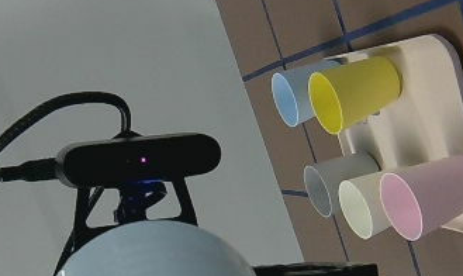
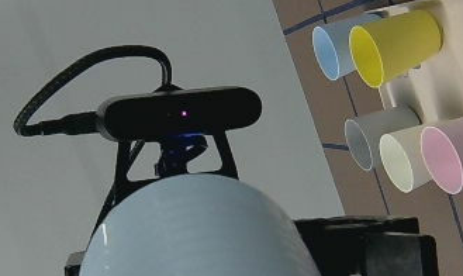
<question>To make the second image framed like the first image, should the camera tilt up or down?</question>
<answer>up</answer>
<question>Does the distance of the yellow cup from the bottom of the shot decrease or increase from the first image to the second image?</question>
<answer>increase</answer>
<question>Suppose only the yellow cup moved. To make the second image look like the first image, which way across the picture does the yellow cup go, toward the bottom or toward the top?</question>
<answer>toward the bottom</answer>
